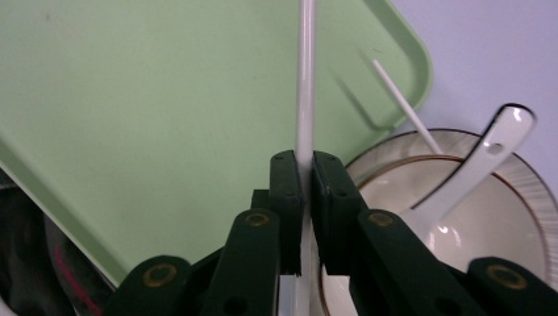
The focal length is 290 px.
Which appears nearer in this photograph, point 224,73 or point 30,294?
point 224,73

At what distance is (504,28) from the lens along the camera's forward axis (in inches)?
8.23

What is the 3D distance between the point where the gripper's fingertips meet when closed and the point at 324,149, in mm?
96

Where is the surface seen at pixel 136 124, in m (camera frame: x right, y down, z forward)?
(-0.099, -0.023, 0.198)

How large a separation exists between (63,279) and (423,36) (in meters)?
0.34

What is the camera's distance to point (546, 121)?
213 mm

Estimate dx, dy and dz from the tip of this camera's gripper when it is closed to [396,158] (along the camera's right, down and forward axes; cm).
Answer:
(6.6, -0.6, 6.9)

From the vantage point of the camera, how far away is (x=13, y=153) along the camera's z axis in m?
0.19

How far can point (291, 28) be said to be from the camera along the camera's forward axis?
0.20m

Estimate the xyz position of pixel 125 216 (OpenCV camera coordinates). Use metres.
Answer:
(-0.107, 0.042, 0.200)

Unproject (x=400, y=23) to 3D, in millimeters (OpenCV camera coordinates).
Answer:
(83, -92, 194)

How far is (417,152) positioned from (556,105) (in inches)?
4.98

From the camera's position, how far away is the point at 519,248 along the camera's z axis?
0.492 ft

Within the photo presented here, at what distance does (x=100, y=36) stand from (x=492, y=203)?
264 millimetres

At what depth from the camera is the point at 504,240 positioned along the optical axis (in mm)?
157

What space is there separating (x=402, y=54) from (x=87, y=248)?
0.26 metres

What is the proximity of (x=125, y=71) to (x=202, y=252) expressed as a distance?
136 millimetres

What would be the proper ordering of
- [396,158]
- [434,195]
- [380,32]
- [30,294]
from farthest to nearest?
[30,294] > [380,32] > [396,158] > [434,195]

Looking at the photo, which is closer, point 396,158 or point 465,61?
point 396,158

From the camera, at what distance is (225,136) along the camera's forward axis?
7.92 inches

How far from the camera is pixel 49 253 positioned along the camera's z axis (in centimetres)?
23.0

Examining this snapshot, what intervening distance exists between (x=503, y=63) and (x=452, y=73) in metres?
0.04

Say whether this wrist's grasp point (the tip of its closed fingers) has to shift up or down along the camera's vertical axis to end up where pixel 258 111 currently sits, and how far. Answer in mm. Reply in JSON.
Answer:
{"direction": "up", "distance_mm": 39}

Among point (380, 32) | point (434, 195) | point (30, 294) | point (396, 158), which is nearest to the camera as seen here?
point (434, 195)

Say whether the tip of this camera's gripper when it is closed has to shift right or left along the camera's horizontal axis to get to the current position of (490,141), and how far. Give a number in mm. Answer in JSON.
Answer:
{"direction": "right", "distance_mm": 86}

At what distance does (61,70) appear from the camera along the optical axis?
0.638 ft

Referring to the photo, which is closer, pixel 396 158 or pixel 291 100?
pixel 396 158
